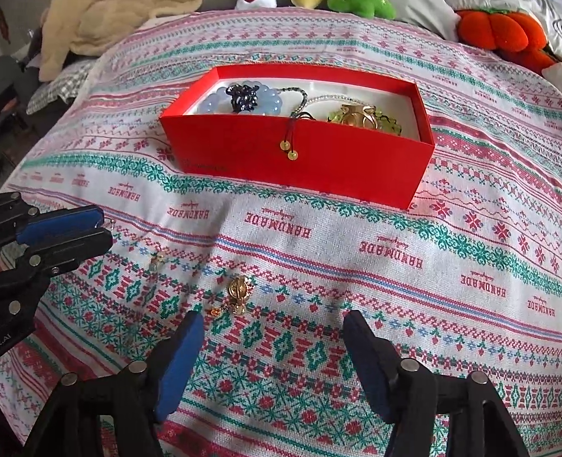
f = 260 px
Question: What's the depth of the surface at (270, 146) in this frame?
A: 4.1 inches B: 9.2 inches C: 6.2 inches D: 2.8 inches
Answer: C: 6.2 inches

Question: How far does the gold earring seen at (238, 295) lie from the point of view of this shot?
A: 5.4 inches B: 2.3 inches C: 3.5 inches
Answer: A: 5.4 inches

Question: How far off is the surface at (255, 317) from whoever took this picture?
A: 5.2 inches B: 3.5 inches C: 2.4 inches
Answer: A: 5.2 inches

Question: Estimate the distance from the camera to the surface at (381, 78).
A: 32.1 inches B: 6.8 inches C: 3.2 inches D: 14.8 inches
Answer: B: 6.8 inches

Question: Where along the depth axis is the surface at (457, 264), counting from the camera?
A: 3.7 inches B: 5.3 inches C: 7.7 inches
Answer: B: 5.3 inches

